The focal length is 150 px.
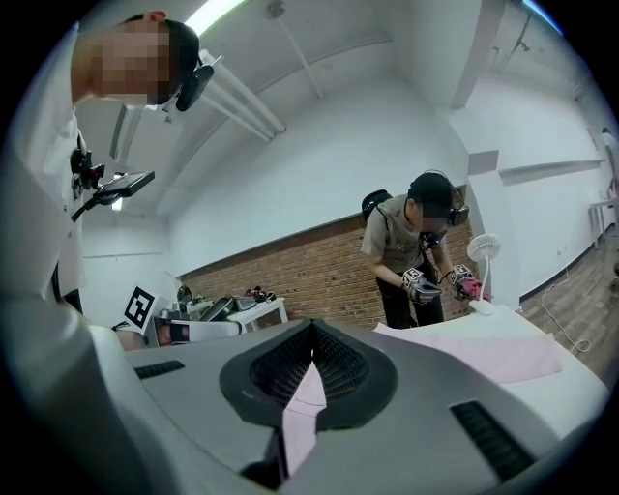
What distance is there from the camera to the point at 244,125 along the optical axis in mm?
1274

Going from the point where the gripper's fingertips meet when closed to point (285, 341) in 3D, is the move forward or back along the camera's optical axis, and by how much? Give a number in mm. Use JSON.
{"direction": "back", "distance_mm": 32}

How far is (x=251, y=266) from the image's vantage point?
6.371 feet

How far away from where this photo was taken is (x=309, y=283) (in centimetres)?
163.1

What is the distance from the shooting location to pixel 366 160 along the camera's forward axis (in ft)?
4.027

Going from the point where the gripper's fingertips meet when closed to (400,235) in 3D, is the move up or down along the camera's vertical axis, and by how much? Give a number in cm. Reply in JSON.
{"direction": "up", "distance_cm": 14.1}

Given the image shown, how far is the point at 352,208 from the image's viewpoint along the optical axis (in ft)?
4.299

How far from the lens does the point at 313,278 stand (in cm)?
160.7

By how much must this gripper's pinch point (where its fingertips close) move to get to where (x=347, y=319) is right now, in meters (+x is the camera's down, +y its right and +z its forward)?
(0.690, 0.388, 1.373)

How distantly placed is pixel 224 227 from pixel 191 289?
2081 mm

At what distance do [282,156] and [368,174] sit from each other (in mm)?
1029

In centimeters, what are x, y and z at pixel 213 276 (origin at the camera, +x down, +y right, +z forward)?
(47.0, -179.2, 233.0)

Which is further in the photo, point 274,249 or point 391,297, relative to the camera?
point 274,249

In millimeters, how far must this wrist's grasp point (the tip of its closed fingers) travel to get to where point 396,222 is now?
797

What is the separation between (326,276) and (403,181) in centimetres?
120.9

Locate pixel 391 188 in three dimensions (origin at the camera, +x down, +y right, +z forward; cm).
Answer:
(-56.8, 70.8, 116.7)

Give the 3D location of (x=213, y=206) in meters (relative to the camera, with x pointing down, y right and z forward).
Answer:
(-0.728, -1.617, 2.067)

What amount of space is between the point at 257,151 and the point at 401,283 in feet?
7.201

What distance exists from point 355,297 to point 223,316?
4.220ft

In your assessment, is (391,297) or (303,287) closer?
(391,297)

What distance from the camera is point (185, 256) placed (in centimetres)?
256.3

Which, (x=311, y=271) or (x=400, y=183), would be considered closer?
(x=400, y=183)

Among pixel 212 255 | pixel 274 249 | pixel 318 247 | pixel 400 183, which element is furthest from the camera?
pixel 212 255

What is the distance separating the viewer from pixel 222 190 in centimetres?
196.4

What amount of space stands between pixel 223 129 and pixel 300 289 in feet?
7.789

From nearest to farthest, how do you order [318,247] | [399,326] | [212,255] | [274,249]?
[399,326] → [318,247] → [274,249] → [212,255]

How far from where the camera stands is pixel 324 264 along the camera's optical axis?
155.6 cm
